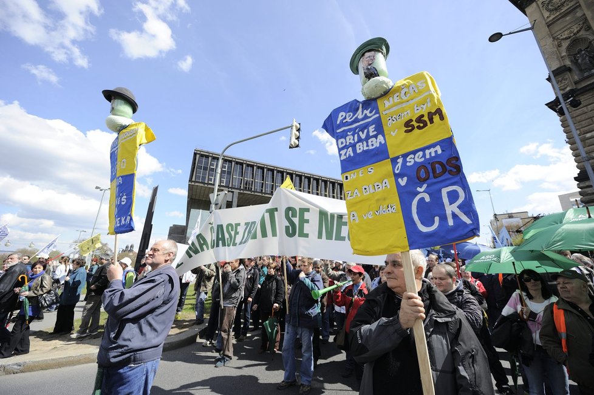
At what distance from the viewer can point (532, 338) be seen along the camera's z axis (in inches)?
125

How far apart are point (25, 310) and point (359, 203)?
7.18 meters

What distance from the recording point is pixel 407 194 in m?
2.11

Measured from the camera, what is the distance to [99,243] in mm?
11211

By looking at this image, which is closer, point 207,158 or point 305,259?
point 305,259

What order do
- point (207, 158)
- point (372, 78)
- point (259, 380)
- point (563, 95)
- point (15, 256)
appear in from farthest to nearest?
point (207, 158)
point (563, 95)
point (15, 256)
point (259, 380)
point (372, 78)

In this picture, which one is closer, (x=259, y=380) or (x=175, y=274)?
(x=175, y=274)

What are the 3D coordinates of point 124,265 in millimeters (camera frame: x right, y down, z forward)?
(-5293, 2100, 8055)

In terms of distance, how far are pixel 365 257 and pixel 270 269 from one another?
13.3ft

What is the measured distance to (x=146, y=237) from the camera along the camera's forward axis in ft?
36.8

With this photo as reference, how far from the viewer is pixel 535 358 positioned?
3168mm

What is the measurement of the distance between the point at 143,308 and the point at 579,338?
13.4 ft

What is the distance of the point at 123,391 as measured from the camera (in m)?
2.32

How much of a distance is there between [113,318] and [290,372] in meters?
3.08

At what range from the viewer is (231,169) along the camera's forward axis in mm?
42375

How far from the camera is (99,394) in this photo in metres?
2.38

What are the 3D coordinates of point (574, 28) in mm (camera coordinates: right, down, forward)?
(16690, -10182, 15773)

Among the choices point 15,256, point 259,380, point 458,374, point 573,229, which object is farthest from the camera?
point 15,256

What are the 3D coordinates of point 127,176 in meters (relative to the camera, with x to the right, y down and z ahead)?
(-2.56, -0.32, 3.95)

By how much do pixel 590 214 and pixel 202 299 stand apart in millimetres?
9213

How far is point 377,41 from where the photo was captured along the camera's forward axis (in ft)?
7.98

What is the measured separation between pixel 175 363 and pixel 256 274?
3.02m

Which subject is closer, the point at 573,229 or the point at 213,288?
the point at 573,229
